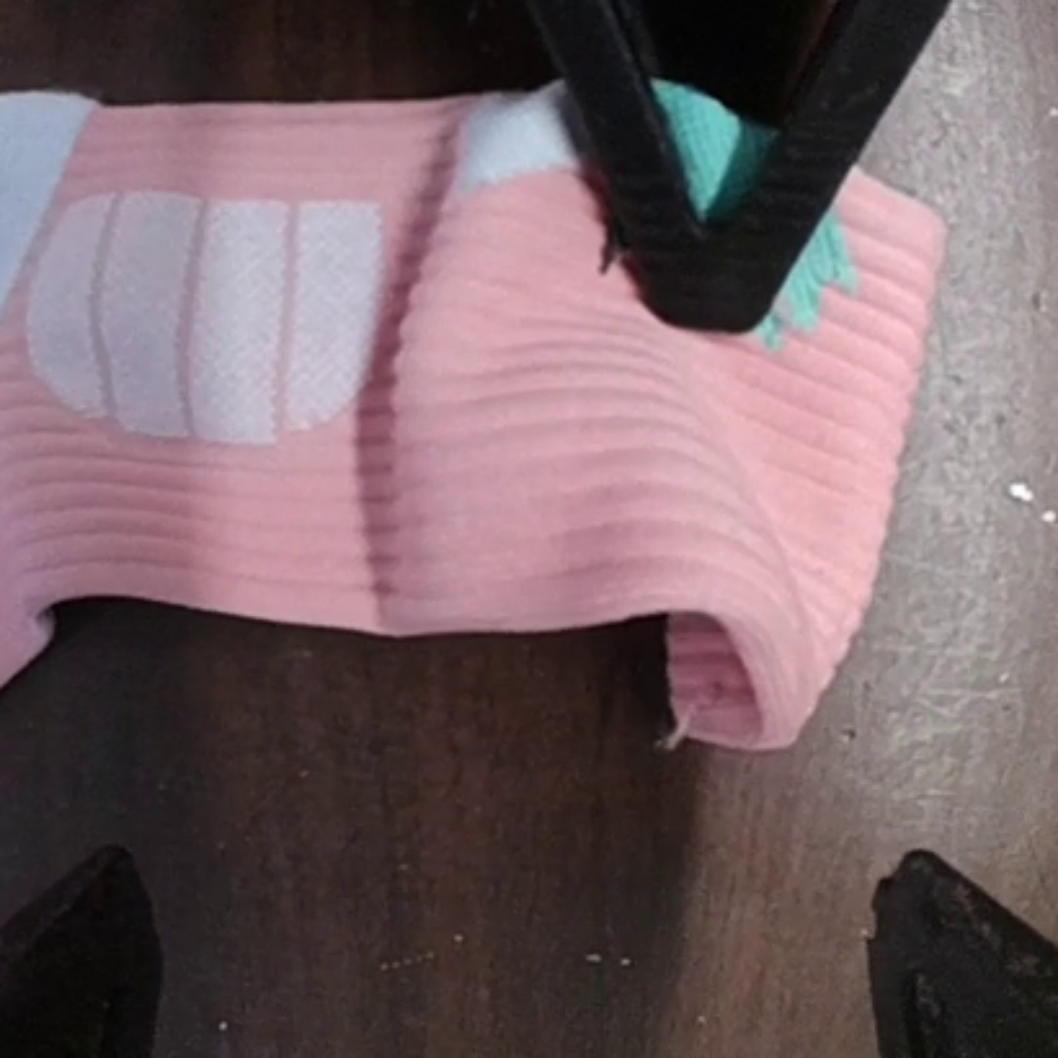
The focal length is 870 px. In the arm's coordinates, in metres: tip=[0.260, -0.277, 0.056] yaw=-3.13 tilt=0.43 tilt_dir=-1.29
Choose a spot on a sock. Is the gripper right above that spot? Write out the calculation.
Sock: at (267, 362)
Spot straight below the gripper: (548, 780)
Gap right in the image ≈ -0.042 m
Gap up in the image ≈ 0.068 m
Image right, in the arm's axes = (cos(yaw), sin(yaw)) = (cos(-3.13), sin(-3.13)) = (-1.000, -0.012)
Image up, in the arm's axes = (-sin(yaw), cos(yaw)) = (0.012, -1.000)
Move = gap right × image right + gap up × image up = -0.042 × (-1.000, -0.012) + 0.068 × (0.012, -1.000) = (0.043, -0.067) m
New position = tip + move = (0.260, -0.277) + (0.043, -0.067) = (0.303, -0.344) m
Length of the move = √(0.043² + (-0.067)²) = 0.080 m
Lined up (within 0.02 m)? 0.080 ≥ 0.02, so no
